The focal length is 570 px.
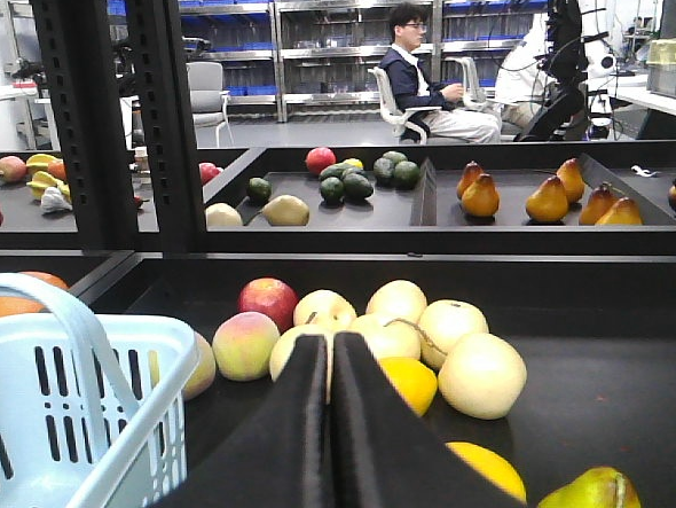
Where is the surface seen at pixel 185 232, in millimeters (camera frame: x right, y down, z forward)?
(-229, -32, 845)

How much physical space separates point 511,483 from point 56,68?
75.9cm

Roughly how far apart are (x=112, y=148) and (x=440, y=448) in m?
0.877

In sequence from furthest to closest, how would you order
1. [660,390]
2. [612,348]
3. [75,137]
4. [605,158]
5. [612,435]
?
[605,158]
[75,137]
[612,348]
[660,390]
[612,435]

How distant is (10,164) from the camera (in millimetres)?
1558

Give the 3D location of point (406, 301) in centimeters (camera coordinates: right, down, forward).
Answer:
(8.1, 5.6, 67.6)

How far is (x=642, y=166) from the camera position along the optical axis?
4.831 ft

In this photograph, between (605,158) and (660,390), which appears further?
(605,158)

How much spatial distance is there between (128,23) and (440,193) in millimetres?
803

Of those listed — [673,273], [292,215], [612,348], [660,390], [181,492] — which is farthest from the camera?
[292,215]

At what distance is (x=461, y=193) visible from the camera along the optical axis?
1.212 meters

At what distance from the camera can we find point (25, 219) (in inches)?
49.54

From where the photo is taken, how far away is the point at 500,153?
1.509 m

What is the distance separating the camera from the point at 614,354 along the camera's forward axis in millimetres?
672

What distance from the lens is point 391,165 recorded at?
1.422 m

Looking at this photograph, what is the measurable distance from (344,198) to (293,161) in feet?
1.069

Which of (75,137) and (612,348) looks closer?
(612,348)

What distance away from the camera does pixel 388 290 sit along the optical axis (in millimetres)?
689

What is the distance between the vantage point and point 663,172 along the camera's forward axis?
1419 millimetres

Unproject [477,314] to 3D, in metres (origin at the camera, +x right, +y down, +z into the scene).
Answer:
(0.154, 0.067, 0.636)

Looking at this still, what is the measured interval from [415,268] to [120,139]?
1.617ft

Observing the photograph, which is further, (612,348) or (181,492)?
(612,348)
